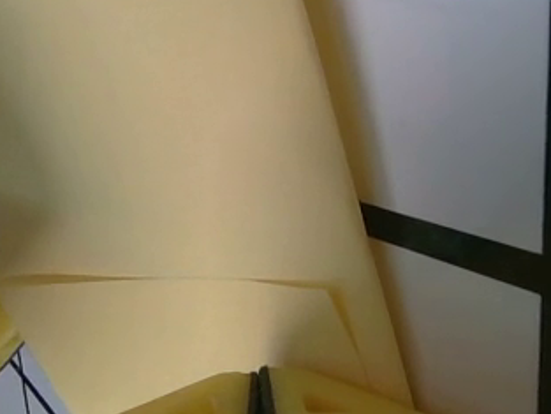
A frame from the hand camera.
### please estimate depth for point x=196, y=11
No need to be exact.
Approximately 0.09 meters

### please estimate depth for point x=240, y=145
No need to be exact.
Approximately 0.09 meters

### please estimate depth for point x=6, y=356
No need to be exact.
Approximately 0.17 meters

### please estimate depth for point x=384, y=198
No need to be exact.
Approximately 0.08 meters

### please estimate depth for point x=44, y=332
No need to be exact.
Approximately 0.15 meters

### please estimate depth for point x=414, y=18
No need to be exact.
Approximately 0.07 meters

